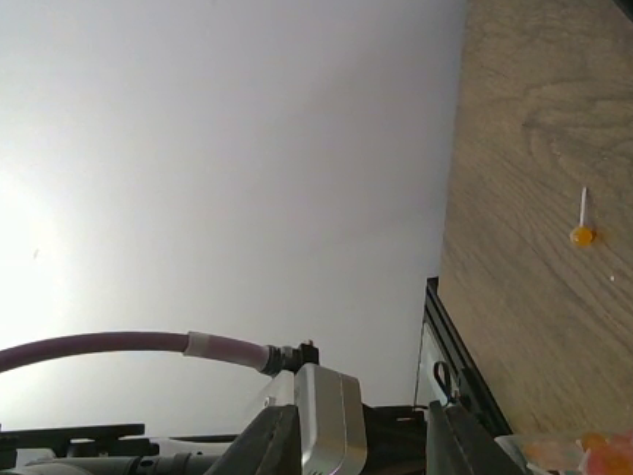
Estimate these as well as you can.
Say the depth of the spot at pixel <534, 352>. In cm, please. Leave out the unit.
49.0
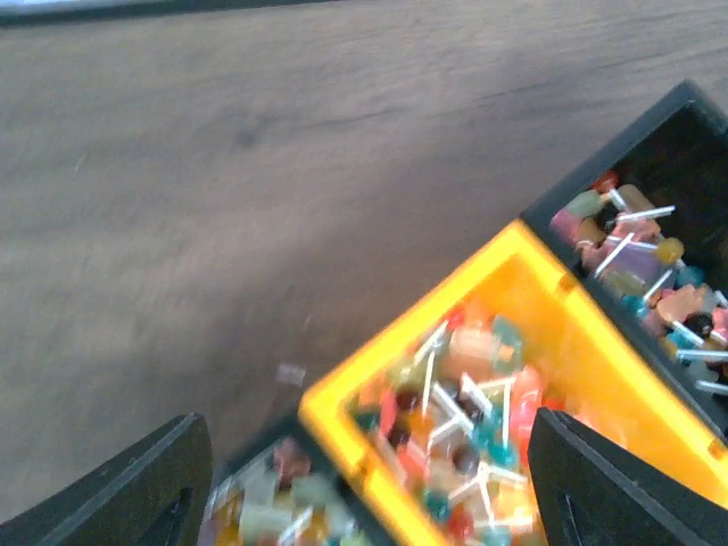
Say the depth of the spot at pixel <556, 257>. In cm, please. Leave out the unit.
19.1
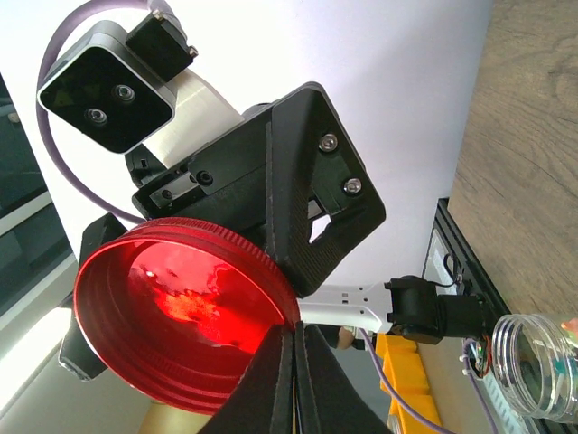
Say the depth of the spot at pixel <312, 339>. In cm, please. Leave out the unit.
8.1
